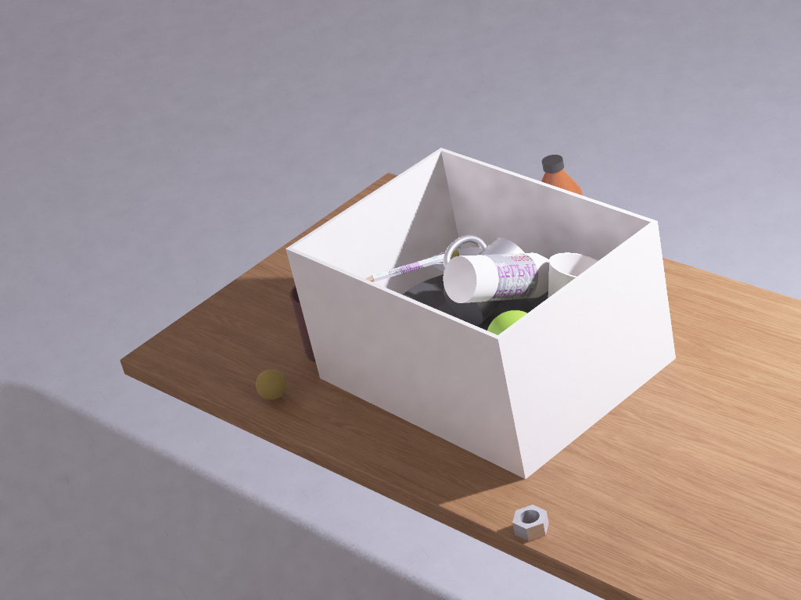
The nut at (x=527, y=518) measures 0.04 m across.
The photo places the nut at (x=527, y=518) at a depth of 2.26 m.
The bottle at (x=496, y=277) appears at a camera distance of 2.35 m.
The width of the bottle at (x=496, y=277) is 0.06 m.
